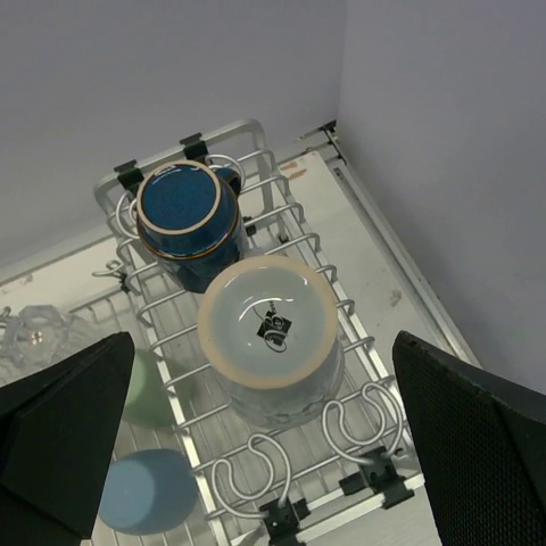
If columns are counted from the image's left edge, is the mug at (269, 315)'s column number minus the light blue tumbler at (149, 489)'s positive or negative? positive
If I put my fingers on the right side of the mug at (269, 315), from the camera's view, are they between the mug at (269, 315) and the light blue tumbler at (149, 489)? no
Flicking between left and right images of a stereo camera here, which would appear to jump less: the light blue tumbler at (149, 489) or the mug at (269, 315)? the light blue tumbler
